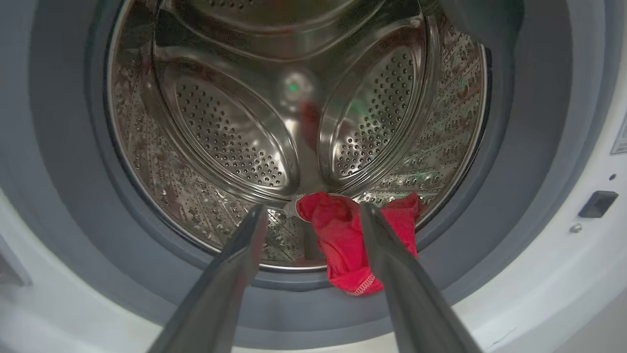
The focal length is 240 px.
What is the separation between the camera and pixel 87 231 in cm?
15.9

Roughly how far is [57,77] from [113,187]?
107 mm

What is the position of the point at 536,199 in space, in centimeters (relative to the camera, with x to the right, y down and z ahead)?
(12.7, 1.6, 13.3)

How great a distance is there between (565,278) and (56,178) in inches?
14.18

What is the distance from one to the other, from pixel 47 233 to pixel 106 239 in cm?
4.9

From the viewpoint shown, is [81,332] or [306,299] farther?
[306,299]

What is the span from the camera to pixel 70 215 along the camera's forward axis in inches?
5.75

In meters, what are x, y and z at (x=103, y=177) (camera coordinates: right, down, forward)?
(-0.166, 0.005, 0.185)

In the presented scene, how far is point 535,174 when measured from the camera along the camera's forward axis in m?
0.13

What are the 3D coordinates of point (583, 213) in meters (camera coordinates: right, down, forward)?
(0.177, 0.028, 0.149)

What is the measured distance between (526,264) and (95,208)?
0.32 meters

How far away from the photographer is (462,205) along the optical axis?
0.608ft

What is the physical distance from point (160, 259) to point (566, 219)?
318mm

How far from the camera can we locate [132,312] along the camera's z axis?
0.17 meters

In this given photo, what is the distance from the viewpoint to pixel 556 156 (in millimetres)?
120

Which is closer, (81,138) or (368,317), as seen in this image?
(81,138)

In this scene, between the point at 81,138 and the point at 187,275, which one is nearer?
the point at 81,138

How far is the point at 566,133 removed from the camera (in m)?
0.11

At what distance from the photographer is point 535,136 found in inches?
5.07

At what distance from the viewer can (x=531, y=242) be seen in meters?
0.16

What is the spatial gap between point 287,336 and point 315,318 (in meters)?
0.03
